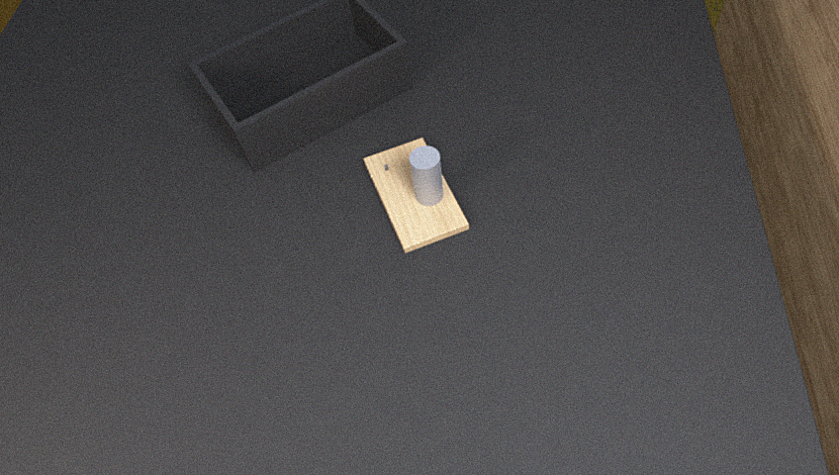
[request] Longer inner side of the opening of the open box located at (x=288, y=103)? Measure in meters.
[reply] 0.220 m
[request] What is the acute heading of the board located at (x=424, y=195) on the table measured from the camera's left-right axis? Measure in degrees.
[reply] 69°
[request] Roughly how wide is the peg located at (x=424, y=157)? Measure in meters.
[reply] 0.033 m
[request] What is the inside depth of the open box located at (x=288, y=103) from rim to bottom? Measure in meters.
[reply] 0.068 m
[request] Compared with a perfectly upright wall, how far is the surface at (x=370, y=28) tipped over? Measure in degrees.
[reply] 0°
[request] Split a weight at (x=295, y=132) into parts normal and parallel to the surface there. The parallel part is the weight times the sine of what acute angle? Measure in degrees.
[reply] 90°
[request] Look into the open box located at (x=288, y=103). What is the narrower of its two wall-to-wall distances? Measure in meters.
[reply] 0.126 m
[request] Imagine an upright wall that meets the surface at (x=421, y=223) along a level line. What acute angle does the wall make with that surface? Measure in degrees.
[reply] 90°
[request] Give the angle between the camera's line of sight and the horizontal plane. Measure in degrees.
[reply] 56°
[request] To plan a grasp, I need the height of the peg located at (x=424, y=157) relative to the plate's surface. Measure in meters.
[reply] 0.066 m
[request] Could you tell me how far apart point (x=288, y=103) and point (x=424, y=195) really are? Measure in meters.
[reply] 0.197 m
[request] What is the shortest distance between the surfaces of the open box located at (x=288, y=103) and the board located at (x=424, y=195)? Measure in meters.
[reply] 0.072 m
